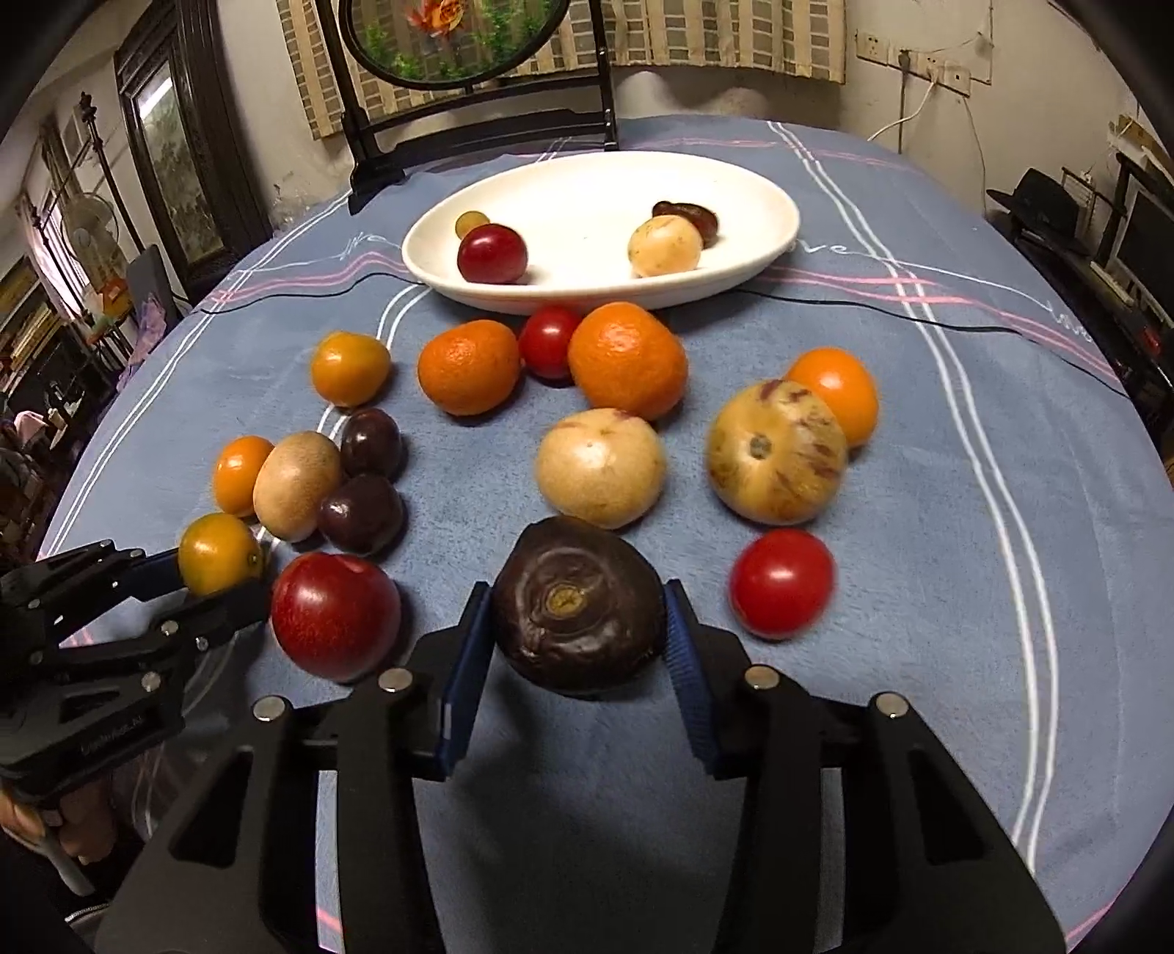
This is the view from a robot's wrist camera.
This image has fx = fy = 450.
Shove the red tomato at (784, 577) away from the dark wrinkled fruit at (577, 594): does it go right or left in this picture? right
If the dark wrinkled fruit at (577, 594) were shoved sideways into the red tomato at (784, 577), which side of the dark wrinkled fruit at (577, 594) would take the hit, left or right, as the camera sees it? right
